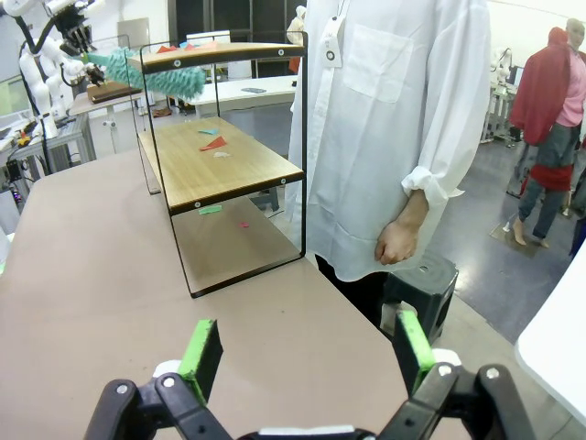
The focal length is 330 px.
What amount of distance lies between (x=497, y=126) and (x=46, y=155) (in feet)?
16.847

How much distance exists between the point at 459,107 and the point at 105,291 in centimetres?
65.4

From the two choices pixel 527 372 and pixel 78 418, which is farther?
pixel 527 372

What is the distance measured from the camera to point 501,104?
3567mm

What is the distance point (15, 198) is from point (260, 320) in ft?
8.439

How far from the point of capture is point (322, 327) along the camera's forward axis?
0.446 m

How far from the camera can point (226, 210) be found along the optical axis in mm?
708

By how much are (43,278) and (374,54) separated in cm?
73.6

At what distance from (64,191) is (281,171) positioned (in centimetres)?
73.9

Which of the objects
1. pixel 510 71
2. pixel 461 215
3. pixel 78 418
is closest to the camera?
pixel 78 418

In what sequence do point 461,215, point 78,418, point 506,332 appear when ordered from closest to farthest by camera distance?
point 78,418 < point 506,332 < point 461,215

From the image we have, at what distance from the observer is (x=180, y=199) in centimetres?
41.9

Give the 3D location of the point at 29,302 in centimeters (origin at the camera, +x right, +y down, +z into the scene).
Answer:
(-48.4, 13.3, 45.5)

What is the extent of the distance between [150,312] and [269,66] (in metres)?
6.961

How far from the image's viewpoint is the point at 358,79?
0.531 m

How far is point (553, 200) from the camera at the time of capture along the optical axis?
5.589 ft

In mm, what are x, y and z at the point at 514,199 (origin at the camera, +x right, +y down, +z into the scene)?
(1963, -265, 2481)

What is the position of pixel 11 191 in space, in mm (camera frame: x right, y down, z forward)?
(-2148, -288, 1830)

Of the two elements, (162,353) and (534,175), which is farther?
(534,175)

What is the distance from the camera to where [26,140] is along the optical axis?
5.599 feet

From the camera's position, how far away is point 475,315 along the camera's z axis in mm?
1450

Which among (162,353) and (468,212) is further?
(468,212)

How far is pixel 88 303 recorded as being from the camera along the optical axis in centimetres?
46.7
